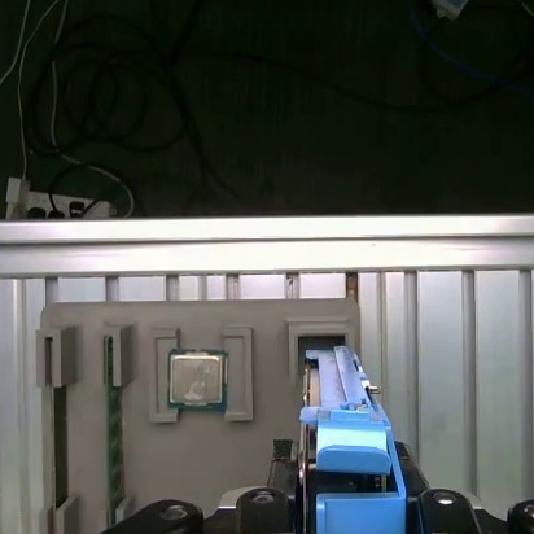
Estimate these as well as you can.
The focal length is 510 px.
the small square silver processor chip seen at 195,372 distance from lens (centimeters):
32
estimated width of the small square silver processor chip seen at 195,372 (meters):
0.03
